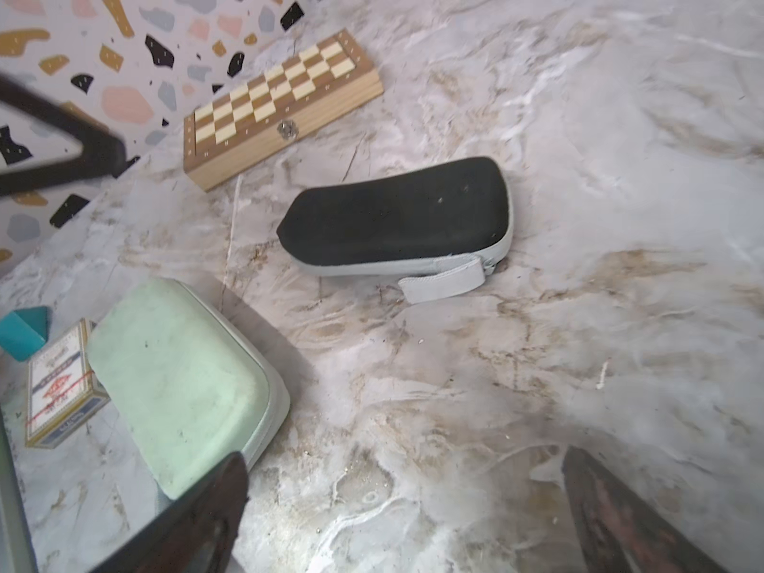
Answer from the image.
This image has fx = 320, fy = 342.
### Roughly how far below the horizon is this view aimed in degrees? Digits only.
54

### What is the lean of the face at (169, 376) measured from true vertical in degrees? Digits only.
88

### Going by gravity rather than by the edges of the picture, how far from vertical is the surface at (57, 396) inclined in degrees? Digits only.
88

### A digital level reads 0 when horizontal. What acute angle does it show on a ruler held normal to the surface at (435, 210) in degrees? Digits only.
88

